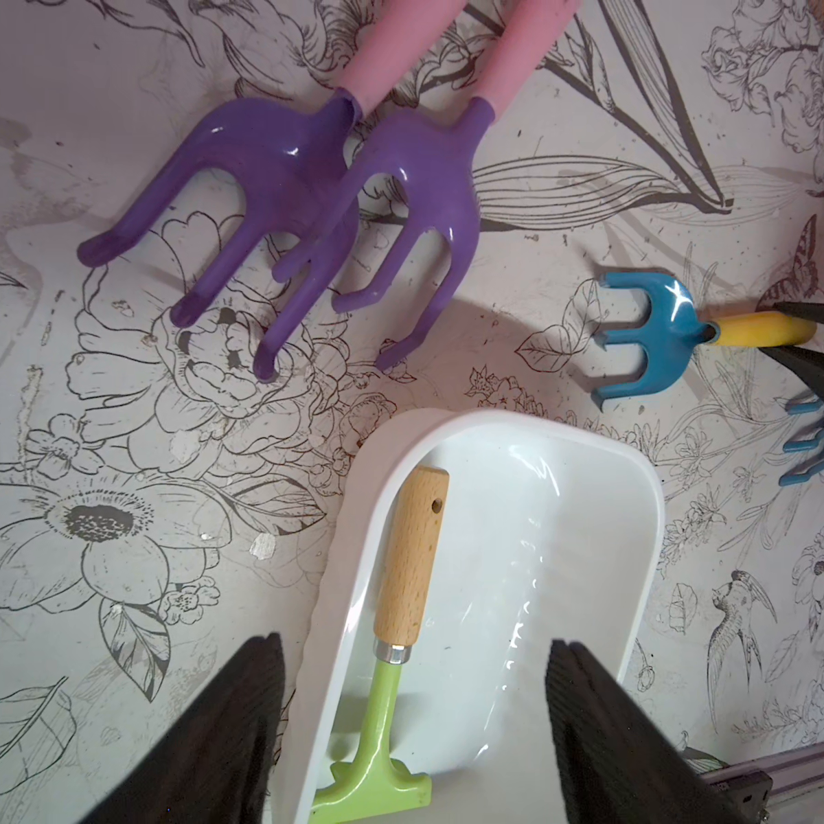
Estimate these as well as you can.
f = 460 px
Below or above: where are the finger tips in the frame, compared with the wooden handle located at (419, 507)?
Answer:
below
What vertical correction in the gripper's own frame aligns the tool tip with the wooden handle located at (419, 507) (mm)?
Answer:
52 down
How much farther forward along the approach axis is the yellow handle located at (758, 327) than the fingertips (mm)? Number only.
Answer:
229
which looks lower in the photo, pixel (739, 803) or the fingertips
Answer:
pixel (739, 803)
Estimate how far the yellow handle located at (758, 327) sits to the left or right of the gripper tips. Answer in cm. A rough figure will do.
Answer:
22 to the right
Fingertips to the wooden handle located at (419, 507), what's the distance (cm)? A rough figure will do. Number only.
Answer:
12
